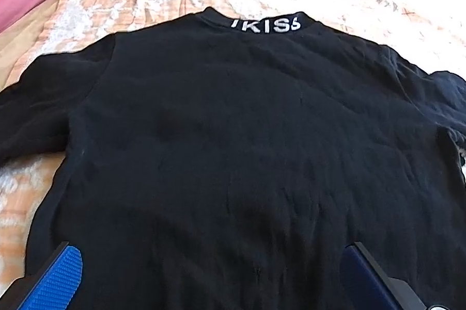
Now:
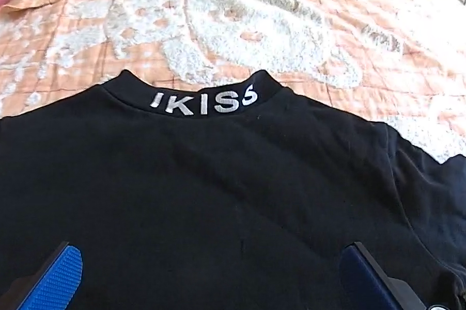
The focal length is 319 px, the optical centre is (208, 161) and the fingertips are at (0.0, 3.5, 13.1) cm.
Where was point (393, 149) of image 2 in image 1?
[394, 60]
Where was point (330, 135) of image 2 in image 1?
[350, 48]
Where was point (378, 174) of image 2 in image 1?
[385, 69]
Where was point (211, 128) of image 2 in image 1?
[272, 40]
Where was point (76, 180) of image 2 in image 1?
[183, 63]
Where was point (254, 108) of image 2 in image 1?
[299, 31]
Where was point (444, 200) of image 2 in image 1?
[434, 90]
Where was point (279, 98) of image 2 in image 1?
[314, 27]
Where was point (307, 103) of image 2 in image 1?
[332, 31]
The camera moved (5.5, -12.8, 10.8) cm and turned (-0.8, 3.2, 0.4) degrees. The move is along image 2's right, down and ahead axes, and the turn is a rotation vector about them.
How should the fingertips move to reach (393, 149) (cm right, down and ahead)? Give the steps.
Same point in image 1: (394, 60)
Lens distortion: too large to triangulate
Depth: about 25.3 cm
Right of the camera: about 16.7 cm
Down from the camera: about -1.0 cm
From the fingertips = (right, down, depth) - fingertips = (16.7, -1.0, 25.3) - (0.0, 3.5, 13.1) = (16.7, -4.5, 12.2) cm
Between the fingers? no
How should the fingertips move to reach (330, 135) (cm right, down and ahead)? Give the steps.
Same point in image 1: (350, 48)
Lens distortion: too large to triangulate
Depth: about 26.0 cm
Right of the camera: about 10.5 cm
Down from the camera: about -2.2 cm
From the fingertips = (right, down, depth) - fingertips = (10.5, -2.2, 26.0) - (0.0, 3.5, 13.1) = (10.5, -5.7, 12.9) cm
Between the fingers? no
